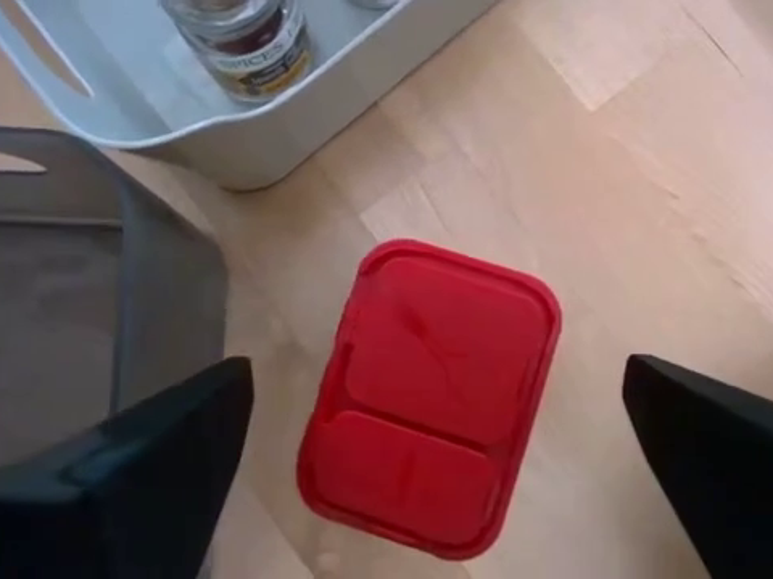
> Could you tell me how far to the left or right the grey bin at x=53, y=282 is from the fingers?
Left by 14.4 centimeters.
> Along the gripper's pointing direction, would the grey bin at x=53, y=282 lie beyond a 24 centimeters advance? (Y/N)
N.
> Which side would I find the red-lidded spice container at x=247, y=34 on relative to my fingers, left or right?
Left.
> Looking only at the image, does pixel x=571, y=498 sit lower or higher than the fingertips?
Lower.
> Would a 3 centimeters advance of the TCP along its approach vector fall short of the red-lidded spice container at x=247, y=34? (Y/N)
Y.
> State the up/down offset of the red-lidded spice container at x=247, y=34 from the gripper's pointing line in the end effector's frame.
Up by 7.3 centimeters.
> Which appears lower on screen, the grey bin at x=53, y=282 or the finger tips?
The finger tips.
